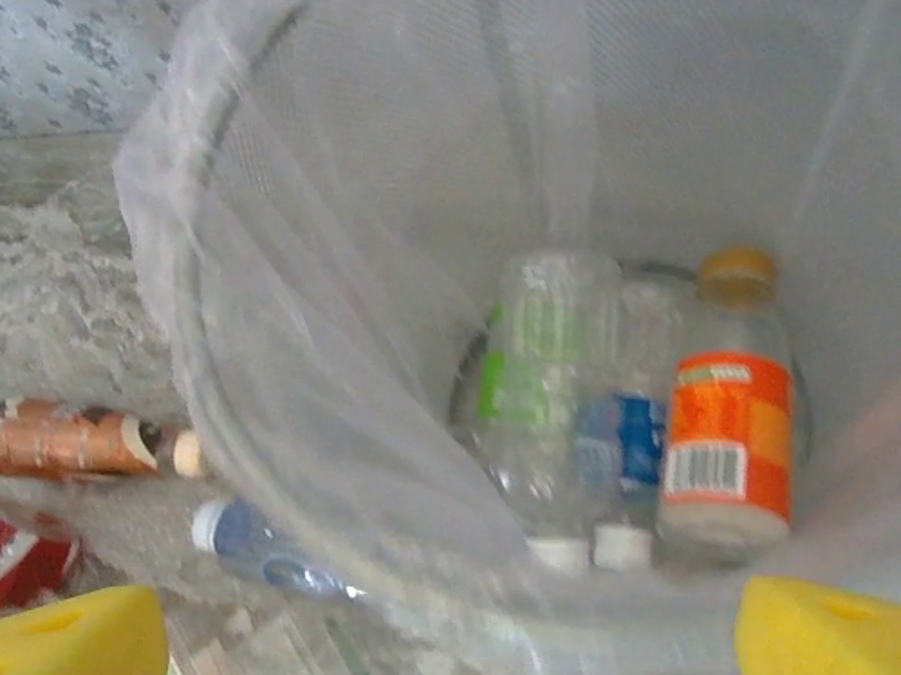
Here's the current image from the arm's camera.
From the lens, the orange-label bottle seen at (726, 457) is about 0.317 meters away.
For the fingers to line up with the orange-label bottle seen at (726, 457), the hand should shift 0.128 meters to the right.
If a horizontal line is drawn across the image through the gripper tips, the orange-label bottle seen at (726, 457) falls above it.
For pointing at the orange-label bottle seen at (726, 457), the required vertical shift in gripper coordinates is down.
